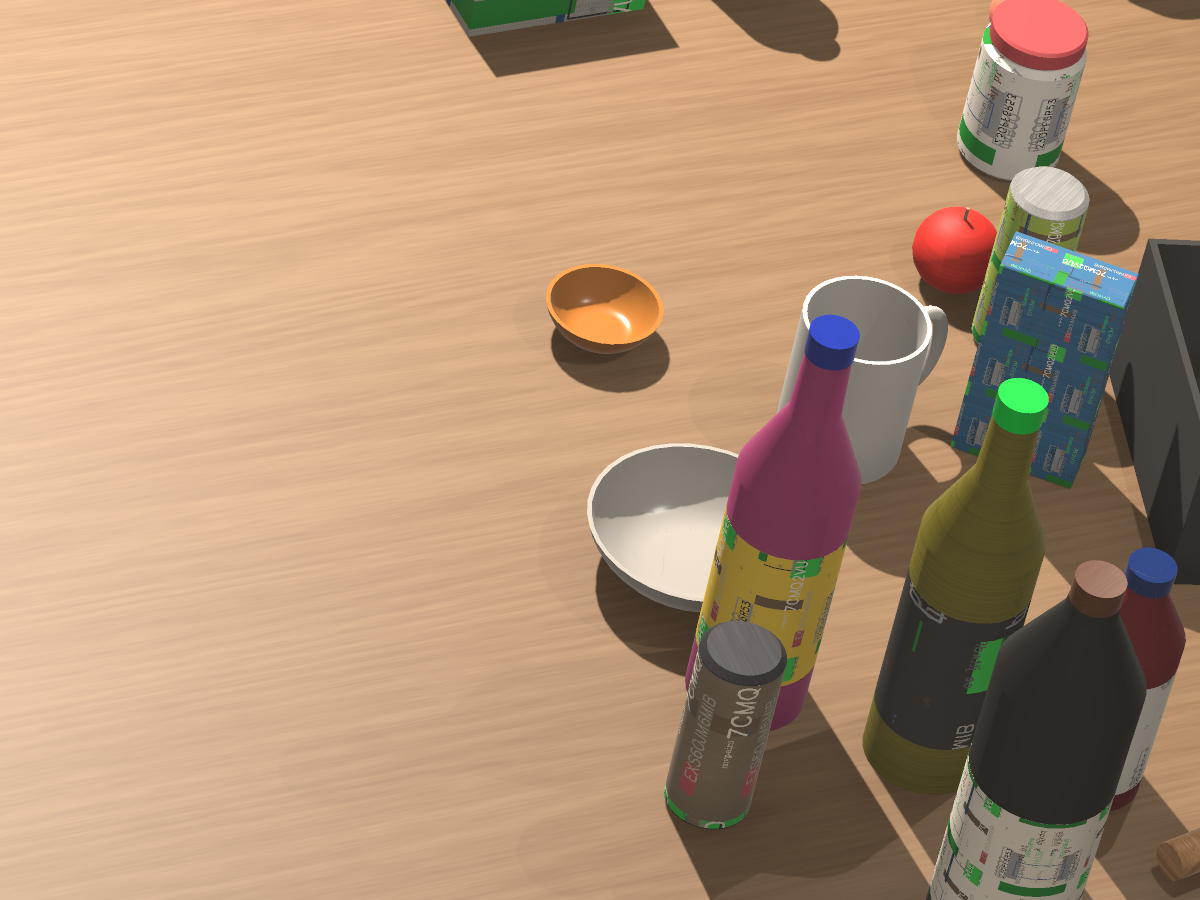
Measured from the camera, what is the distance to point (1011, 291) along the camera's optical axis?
11.759 feet

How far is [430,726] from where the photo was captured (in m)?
3.423

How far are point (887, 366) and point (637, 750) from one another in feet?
1.036

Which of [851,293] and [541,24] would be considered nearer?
[851,293]

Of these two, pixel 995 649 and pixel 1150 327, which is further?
pixel 1150 327

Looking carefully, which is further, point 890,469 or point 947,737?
point 890,469

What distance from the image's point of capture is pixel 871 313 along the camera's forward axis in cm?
364.5

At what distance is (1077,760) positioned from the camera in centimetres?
319.2

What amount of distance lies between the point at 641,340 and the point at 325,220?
0.237m

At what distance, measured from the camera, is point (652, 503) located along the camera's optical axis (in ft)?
11.756

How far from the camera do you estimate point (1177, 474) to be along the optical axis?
11.813 feet

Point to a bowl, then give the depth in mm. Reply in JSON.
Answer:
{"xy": [603, 308], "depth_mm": 3722}

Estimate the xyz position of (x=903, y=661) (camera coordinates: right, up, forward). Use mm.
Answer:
(183, -128, 3392)

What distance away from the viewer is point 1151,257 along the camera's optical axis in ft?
12.049

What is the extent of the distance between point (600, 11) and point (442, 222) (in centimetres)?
26.3

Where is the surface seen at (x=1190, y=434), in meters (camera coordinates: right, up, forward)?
(0.376, 0.010, 3.576)

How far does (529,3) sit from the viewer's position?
391.4 cm

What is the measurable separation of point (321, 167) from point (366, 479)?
30.2 cm
